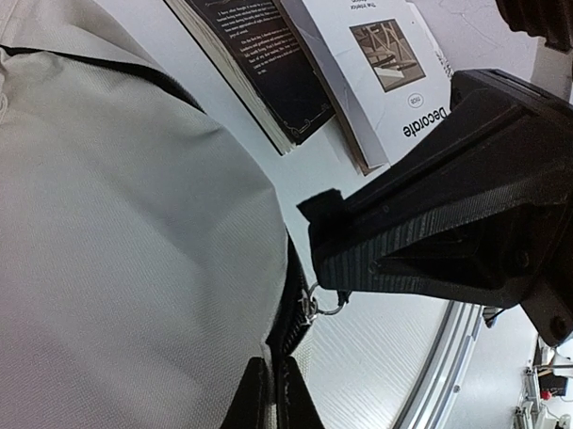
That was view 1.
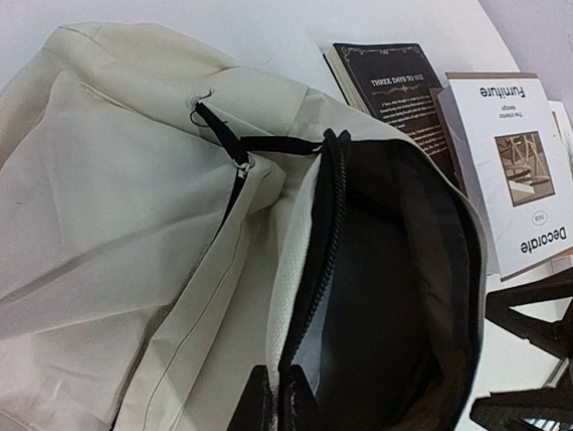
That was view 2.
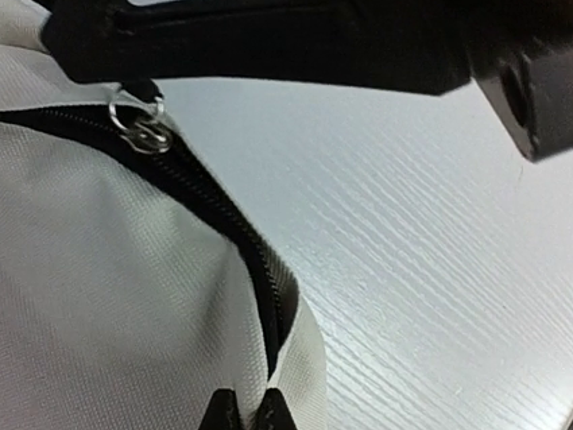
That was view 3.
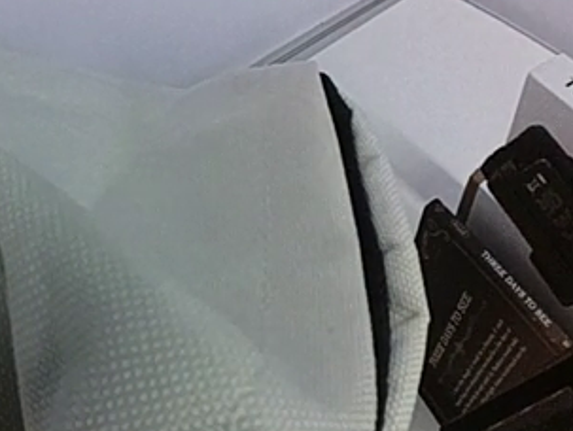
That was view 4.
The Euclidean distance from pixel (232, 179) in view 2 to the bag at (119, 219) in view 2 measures 3 in.
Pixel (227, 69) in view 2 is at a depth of 9 in.
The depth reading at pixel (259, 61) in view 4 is 27 in.
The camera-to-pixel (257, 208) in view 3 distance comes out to 8 in.
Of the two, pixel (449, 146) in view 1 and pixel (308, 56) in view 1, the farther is pixel (308, 56) in view 1.
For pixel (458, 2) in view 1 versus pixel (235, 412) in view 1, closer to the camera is pixel (235, 412) in view 1.
